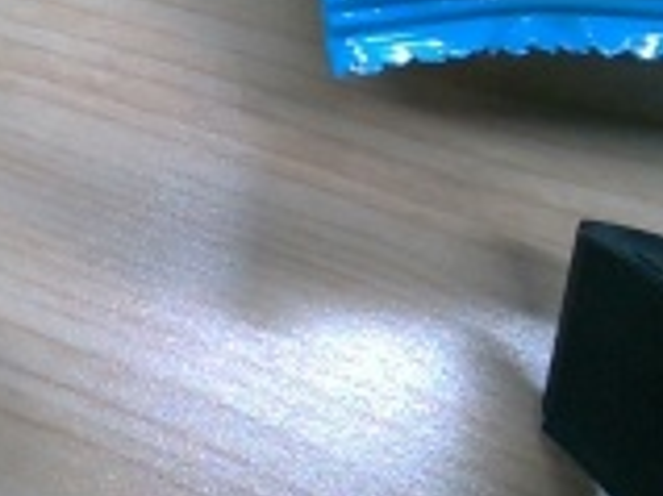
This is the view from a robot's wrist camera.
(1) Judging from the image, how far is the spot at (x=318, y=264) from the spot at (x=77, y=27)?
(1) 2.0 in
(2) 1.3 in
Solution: (1)
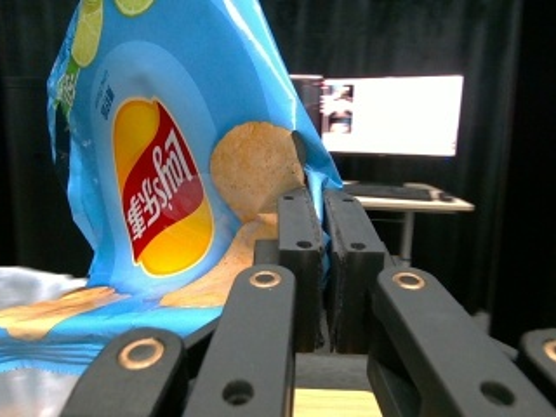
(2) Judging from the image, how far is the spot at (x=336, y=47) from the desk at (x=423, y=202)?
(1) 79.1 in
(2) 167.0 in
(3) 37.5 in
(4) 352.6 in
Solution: (3)
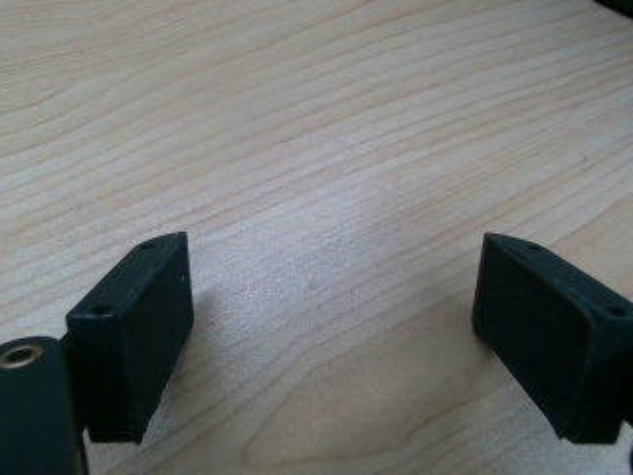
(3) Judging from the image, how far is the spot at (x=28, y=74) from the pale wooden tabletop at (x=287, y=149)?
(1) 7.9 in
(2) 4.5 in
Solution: (2)
